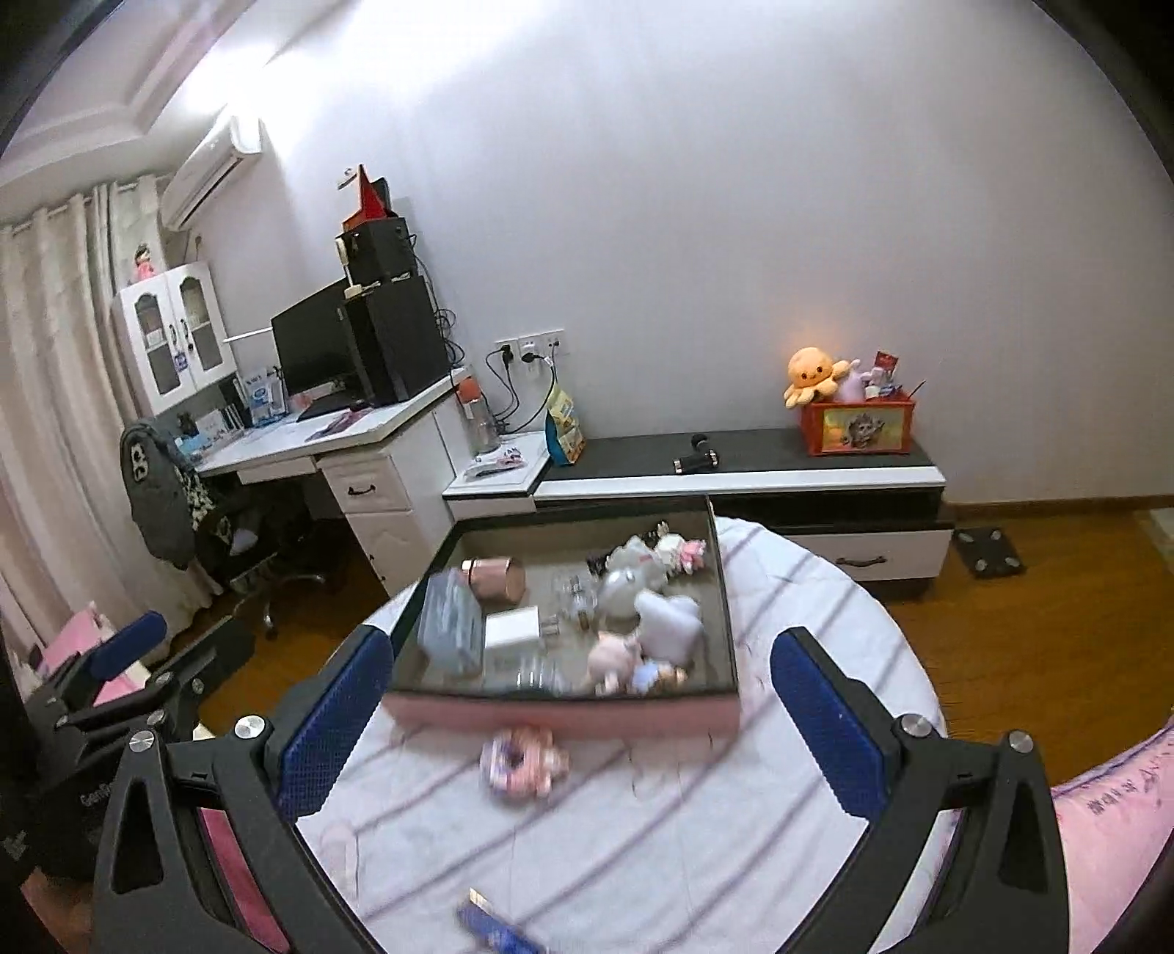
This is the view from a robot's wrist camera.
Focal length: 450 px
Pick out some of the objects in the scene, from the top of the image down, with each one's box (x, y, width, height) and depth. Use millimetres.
1. black speaker: [340, 216, 78, 70], 1106 mm
2. black speaker: [343, 276, 106, 130], 1237 mm
3. black computer monitor: [271, 280, 86, 116], 1429 mm
4. orange octopus plush: [784, 347, 74, 62], 1068 mm
5. red box: [801, 390, 114, 66], 1039 mm
6. black office chair: [196, 485, 131, 155], 1481 mm
7. white plush toy: [634, 591, 70, 76], 317 mm
8. white box: [484, 606, 59, 65], 371 mm
9. pink donut toy: [481, 727, 88, 71], 269 mm

